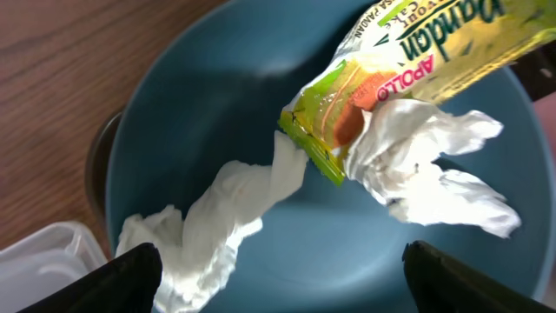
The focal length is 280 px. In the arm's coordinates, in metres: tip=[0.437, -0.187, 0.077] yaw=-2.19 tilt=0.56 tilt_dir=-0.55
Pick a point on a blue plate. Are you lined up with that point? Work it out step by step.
Blue plate: pixel (319, 263)
Where the gripper would land: (284, 225)
Gap right in the picture ≈ 0.021 m
Gap up in the picture ≈ -0.023 m
Picture right, in the arm's axes = (cos(yaw), sin(yaw)) = (cos(-2.19), sin(-2.19)) = (-0.580, -0.814)
Picture up, in the arm's axes = (-sin(yaw), cos(yaw)) = (0.814, -0.580)
Move = gap right × picture right + gap up × picture up = 0.021 × (-0.580, -0.814) + (-0.023) × (0.814, -0.580) = (-0.031, -0.004) m
New position = tip + move = (0.437, -0.187) + (-0.031, -0.004) = (0.406, -0.191) m
Distance to move = √((-0.031)² + (-0.004)²) = 0.031 m
Lined up (within 0.02 m)? 0.031 ≥ 0.02, so no
